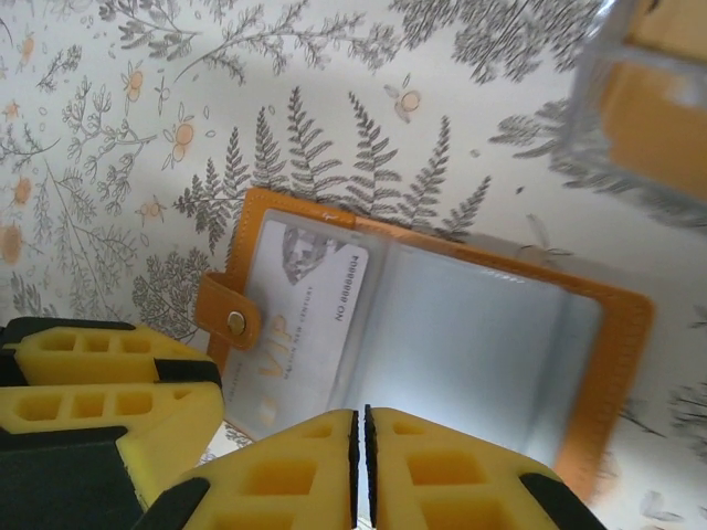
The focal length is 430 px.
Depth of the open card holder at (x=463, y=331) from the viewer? The depth is 5.4in.
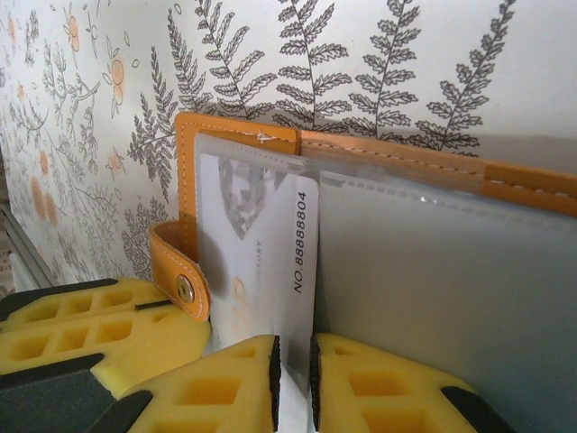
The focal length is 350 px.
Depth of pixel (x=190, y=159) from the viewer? The depth is 4.6in.
